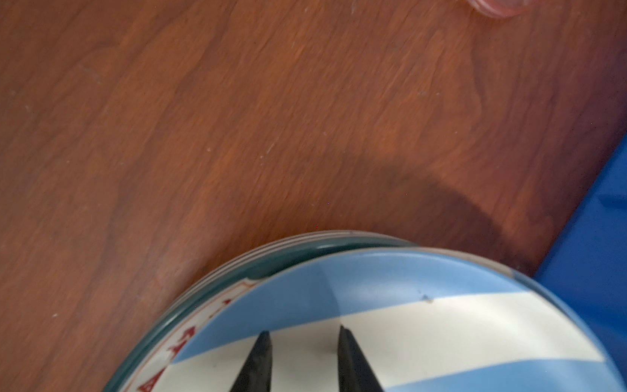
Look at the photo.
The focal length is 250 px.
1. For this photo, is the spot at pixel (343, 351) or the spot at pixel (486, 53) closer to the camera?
The spot at pixel (343, 351)
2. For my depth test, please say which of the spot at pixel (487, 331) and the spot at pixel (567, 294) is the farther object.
The spot at pixel (567, 294)
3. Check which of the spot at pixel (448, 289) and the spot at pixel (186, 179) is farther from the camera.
The spot at pixel (186, 179)
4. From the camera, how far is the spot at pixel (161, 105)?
Roughly 10.8 cm
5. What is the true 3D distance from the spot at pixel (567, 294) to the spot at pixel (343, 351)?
Roughly 13.8 cm
